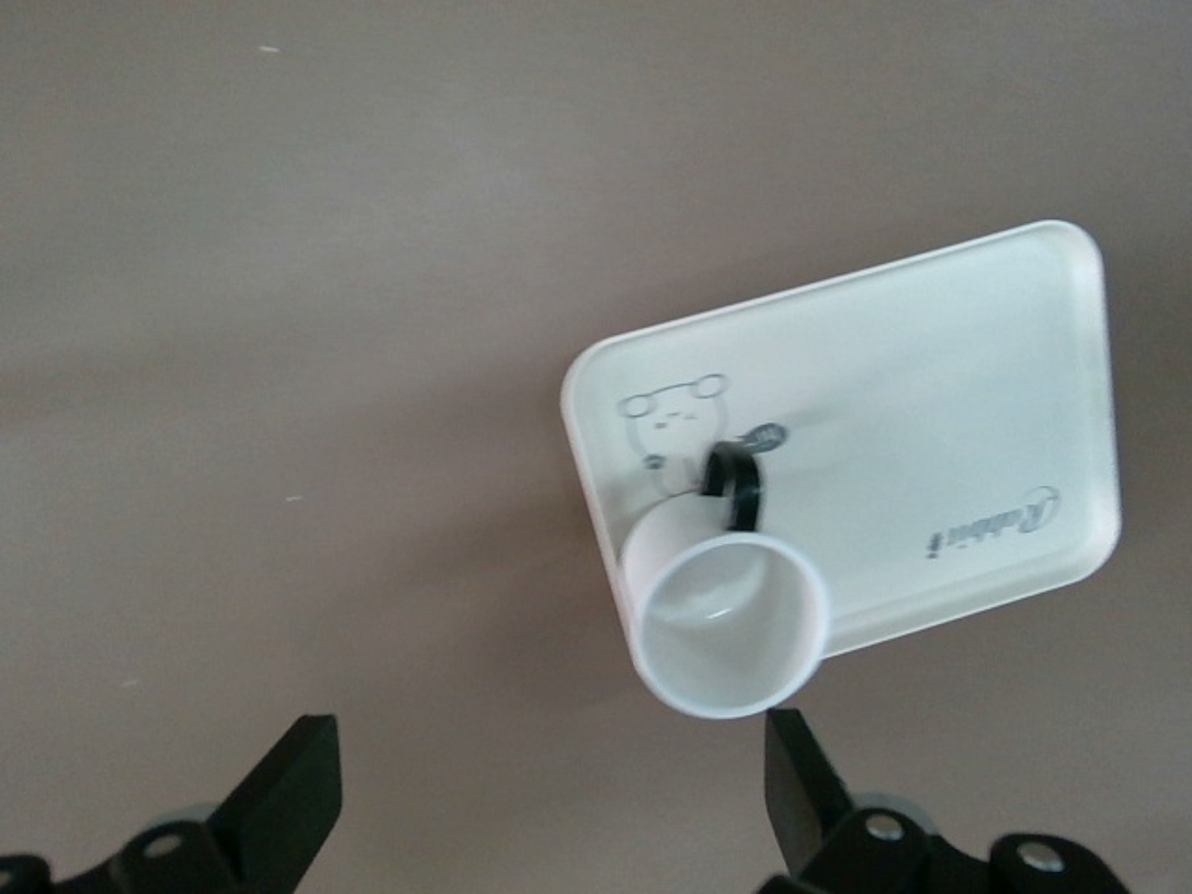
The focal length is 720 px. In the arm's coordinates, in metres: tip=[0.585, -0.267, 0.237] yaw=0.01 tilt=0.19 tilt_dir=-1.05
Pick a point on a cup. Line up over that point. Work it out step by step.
Cup: pixel (729, 624)
Spot straight below the gripper: (540, 458)
Gap right in the image ~ 0.106 m
Gap up in the image ~ -0.103 m
Image right, in the arm's axes = (cos(yaw), sin(yaw)) = (cos(0.01), sin(0.01)) = (1.000, 0.010)
Image up, in the arm's axes = (-sin(yaw), cos(yaw)) = (-0.010, 1.000)
Move = gap right * image right + gap up * image up = 0.106 * (1.000, 0.010) + (-0.103) * (-0.010, 1.000) = (0.107, -0.102) m
New position = tip + move = (0.585, -0.267) + (0.107, -0.102) = (0.692, -0.369) m
Length of the move = sqrt(0.107**2 + (-0.102)**2) = 0.148 m
Lined up before the move (within 0.02 m)? 0.148 >= 0.02, so no
